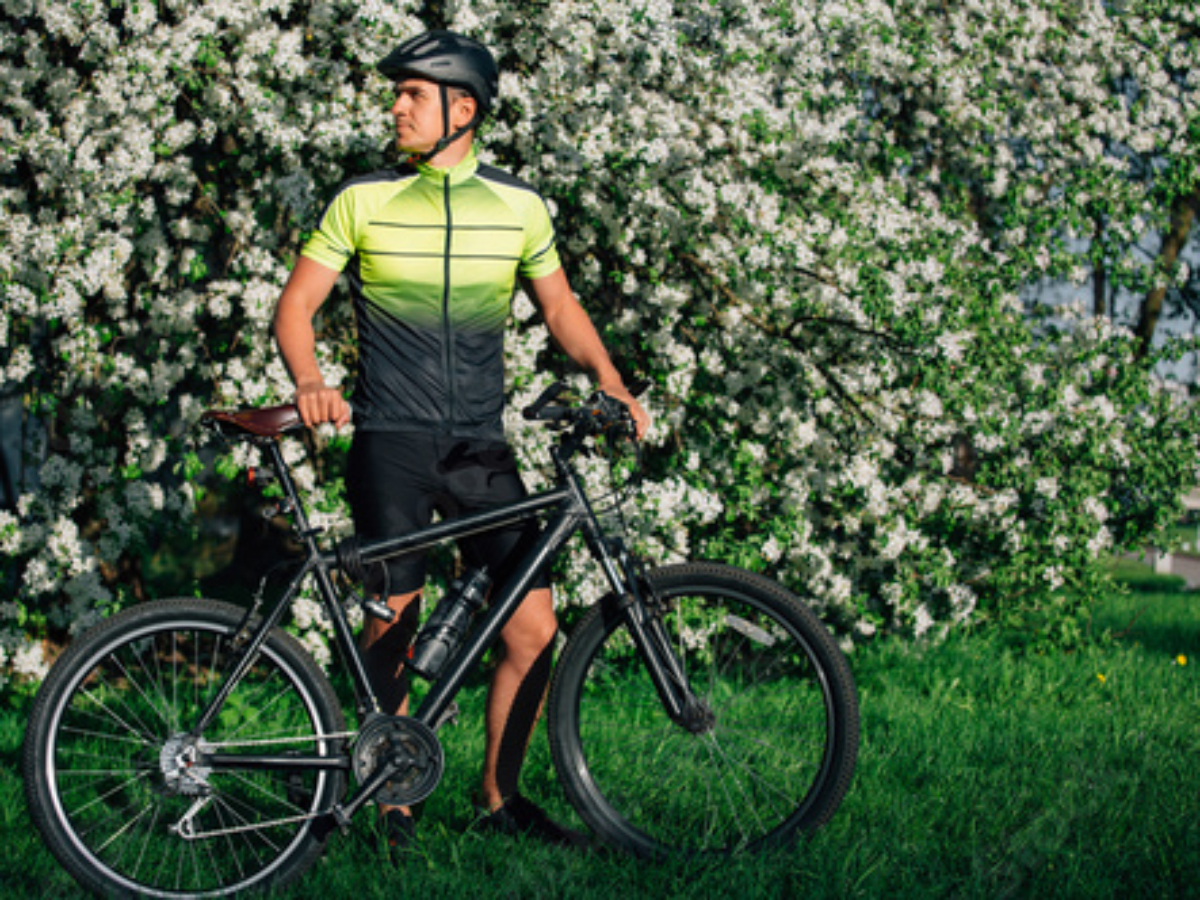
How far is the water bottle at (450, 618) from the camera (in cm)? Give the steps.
Endpoints: (483, 569), (416, 673)
Real span ≈ 34.4 cm
Apparent span = sqrt((483 - 416)^2 + (673 - 569)^2) = 124 px
Focal length ≈ 1150 px
Distance from the camera = focal length * real span / apparent span = 1150 * 34.4 / 124 = 319.0 cm
